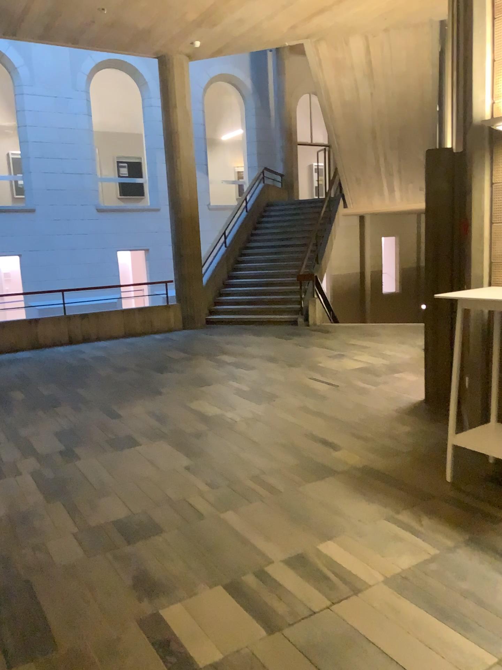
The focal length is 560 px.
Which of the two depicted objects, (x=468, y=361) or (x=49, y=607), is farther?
(x=468, y=361)

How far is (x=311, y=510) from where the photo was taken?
320 cm

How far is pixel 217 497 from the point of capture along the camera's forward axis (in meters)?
3.41

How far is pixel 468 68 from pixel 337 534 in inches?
121

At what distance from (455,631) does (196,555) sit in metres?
1.23

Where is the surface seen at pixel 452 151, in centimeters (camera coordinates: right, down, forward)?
(152, -132, 417)

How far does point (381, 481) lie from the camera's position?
353 cm

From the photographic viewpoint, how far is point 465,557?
8.73ft

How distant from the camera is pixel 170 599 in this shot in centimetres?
244

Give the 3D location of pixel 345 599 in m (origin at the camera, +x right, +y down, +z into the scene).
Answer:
(0.41, 1.17, 2.39)

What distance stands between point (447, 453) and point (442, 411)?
134cm

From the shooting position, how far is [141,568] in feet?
8.81

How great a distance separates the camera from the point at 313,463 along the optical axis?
3.86 meters

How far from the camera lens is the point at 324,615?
229cm

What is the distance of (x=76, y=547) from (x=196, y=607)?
0.86 meters

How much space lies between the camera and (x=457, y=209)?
4254mm

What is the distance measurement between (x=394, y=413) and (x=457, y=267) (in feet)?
4.41

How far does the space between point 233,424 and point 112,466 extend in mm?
1159

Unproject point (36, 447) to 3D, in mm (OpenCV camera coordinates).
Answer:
(-1677, 942, 4367)
